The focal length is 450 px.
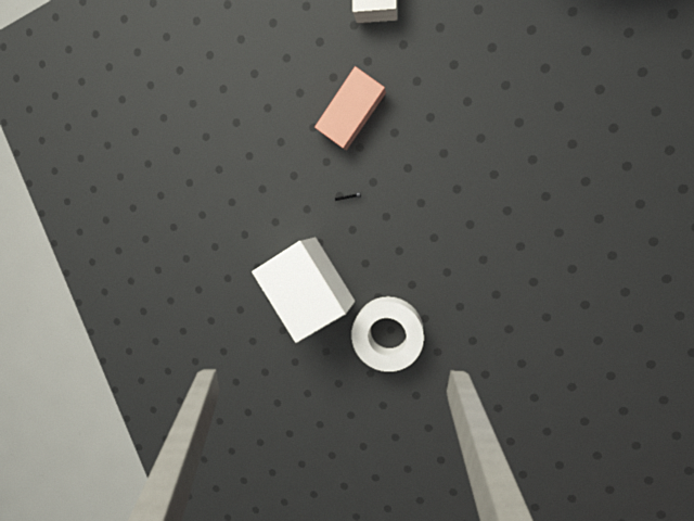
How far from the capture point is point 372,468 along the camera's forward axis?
0.400 metres

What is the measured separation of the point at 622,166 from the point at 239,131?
310 mm

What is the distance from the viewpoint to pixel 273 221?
39.0 cm

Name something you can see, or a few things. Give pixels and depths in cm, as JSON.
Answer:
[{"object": "box", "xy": [304, 288], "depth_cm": 33.9}, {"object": "bolt", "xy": [348, 197], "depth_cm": 37.3}, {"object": "block", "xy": [350, 107], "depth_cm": 35.2}]

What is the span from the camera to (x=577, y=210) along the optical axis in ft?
1.141

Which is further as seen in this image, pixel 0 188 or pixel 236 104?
pixel 0 188

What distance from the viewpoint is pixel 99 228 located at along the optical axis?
1.375ft

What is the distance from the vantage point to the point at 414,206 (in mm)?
368

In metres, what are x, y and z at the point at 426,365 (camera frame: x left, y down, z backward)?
(-0.068, 0.090, -0.381)

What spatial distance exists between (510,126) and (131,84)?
1.077 feet

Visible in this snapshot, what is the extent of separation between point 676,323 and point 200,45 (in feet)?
1.475

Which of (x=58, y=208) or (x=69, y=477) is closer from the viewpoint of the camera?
(x=58, y=208)

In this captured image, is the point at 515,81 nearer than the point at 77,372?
Yes

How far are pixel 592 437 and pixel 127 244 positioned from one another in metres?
0.440

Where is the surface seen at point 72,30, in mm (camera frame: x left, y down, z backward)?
(248, -207, -402)

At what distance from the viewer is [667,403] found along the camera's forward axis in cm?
35.2

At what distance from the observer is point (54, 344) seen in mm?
1193

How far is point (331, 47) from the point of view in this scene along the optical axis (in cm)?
36.5
